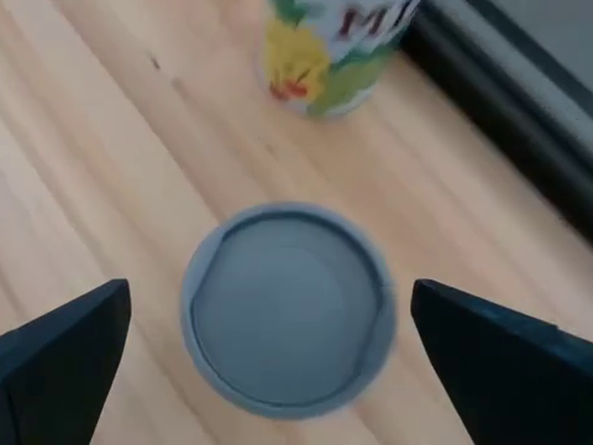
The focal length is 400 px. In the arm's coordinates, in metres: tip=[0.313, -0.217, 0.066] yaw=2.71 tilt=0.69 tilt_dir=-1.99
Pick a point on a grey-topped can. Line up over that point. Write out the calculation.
Grey-topped can: pixel (288, 307)
Going straight down, the gripper lands at: (272, 305)
Offset right in the picture ≈ 0.006 m
Offset up in the picture ≈ -0.001 m
Picture right, in the arm's axes = (cos(yaw), sin(yaw)) = (cos(2.71), sin(2.71)) = (-0.908, 0.418)
Picture up, in the arm's axes = (-sin(yaw), cos(yaw)) = (-0.418, -0.908)
Move = offset right × picture right + offset up × picture up = 0.006 × (-0.908, 0.418) + (-0.001) × (-0.418, -0.908) = (-0.005, 0.003) m
Target = tip + move = (0.313, -0.217) + (-0.005, 0.003) = (0.308, -0.214) m
Length of the move = √((-0.005)² + 0.003²) = 0.006 m
Lined up already (within 0.02 m)? 0.006 < 0.02, so yes
